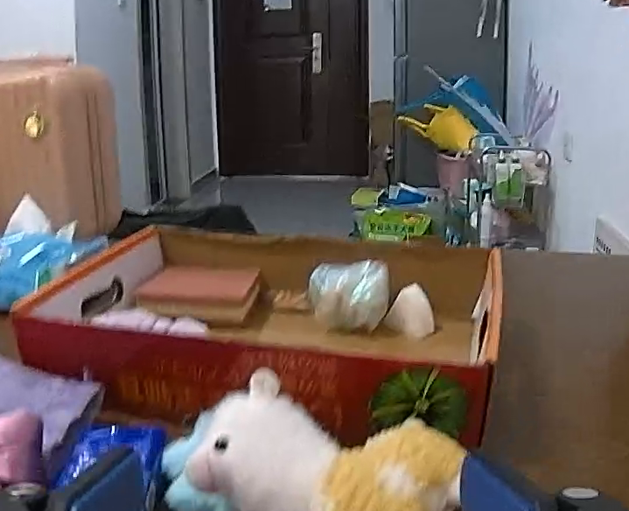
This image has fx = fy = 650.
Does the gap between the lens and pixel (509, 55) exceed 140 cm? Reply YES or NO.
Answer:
YES.
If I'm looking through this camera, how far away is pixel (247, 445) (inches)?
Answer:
11.1
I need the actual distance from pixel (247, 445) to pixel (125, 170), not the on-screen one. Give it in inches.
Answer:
134.7
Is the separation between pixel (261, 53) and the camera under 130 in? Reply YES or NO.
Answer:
NO.
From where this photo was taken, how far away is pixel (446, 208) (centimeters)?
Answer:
289.2
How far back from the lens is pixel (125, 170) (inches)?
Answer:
137.8
